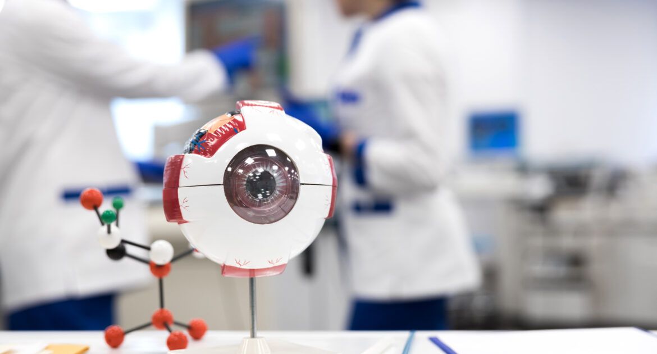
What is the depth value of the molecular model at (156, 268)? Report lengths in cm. ~86.9 centimetres
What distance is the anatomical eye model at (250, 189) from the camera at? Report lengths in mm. ~762 millimetres
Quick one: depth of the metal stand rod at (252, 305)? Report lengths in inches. ~32.0 inches
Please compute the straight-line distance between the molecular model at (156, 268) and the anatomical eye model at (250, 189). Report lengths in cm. ~16.8 centimetres
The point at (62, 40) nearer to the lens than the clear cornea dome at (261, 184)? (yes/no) no
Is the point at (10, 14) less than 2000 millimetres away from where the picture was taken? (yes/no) yes
